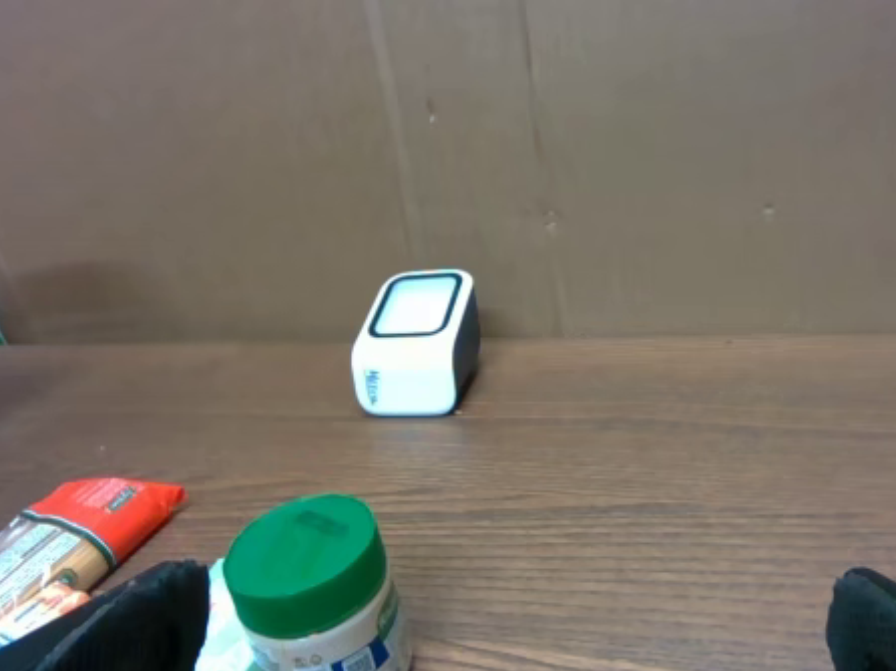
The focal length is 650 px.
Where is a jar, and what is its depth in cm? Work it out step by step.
Pixel: (306, 563)
Endpoints: (248, 636), (395, 587)
Apparent span = sqrt((395 - 248)^2 + (636 - 587)^2) = 155 px
Physical span ≈ 6.1 cm
Depth = focal length * physical span / apparent span = 650 * 6.1 / 155 = 25.6 cm
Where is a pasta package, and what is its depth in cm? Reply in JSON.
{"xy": [73, 535], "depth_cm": 39.6}
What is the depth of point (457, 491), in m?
0.441
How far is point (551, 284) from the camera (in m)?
0.635
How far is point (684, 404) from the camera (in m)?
0.503
